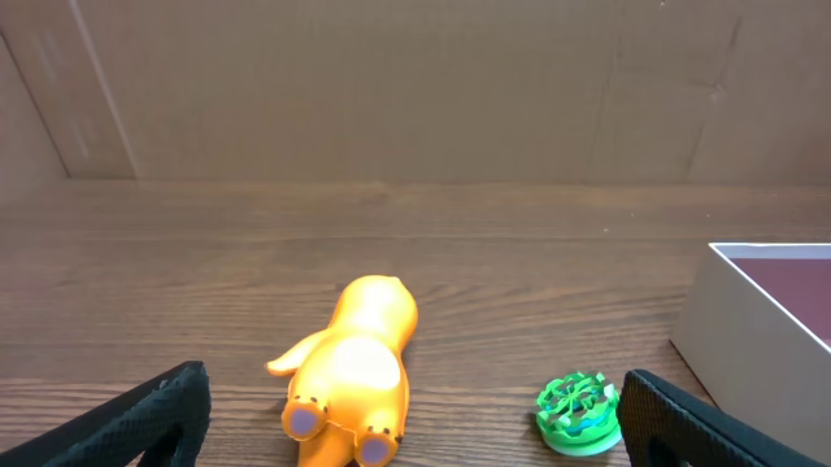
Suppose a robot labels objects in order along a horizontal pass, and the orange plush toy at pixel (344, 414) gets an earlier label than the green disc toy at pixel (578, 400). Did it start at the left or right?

left

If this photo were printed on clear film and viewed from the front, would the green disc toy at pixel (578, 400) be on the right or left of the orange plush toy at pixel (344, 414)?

right

